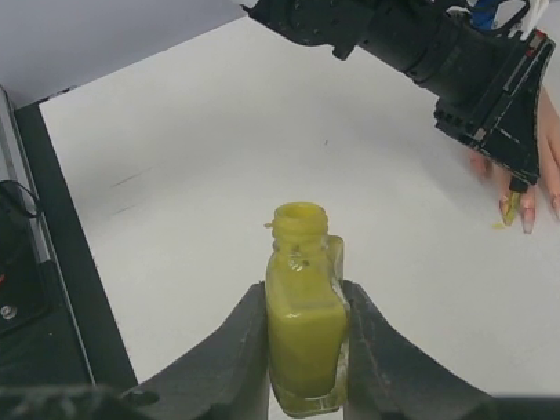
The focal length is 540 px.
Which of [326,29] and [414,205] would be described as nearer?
[326,29]

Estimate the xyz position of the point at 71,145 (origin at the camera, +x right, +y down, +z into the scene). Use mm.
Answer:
(-253, -78, 672)

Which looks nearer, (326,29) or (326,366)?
(326,366)

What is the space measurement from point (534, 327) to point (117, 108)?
0.546 m

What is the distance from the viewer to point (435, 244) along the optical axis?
0.490 meters

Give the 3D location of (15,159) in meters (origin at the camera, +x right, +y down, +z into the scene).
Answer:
(-0.319, -0.061, 0.671)

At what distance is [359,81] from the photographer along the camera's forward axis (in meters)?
0.653

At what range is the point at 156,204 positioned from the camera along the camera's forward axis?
58.4cm

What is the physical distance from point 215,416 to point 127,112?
67.0 centimetres

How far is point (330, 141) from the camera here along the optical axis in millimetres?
597

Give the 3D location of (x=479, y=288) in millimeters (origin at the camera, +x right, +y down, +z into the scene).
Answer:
(173, 68, 453)

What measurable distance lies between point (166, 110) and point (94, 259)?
0.221m

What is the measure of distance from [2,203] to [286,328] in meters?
0.500

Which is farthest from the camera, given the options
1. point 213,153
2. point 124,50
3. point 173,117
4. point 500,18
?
point 124,50

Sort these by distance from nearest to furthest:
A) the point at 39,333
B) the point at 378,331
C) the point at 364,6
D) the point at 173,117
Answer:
the point at 378,331 < the point at 364,6 < the point at 39,333 < the point at 173,117

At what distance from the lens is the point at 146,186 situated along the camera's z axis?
60.4 centimetres

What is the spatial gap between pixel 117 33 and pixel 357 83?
0.376 m

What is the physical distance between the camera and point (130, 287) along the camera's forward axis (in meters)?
0.522

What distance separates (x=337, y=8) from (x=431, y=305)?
0.251 metres

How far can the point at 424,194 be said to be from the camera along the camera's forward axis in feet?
1.732

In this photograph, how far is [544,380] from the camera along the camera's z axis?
1.295 feet

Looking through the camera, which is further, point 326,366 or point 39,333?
point 39,333

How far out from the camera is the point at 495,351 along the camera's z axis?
41.6 cm
